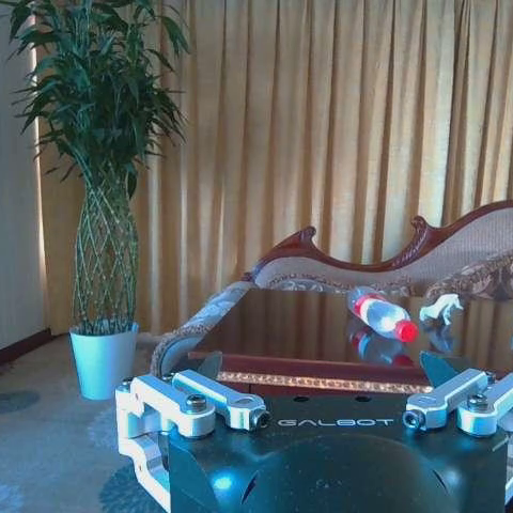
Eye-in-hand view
The bottle at (x=390, y=321) is roughly 0.05 meters across.
Comparing how far the potted plant and the bottle at (x=390, y=321) are from the camera, the farther is the potted plant.
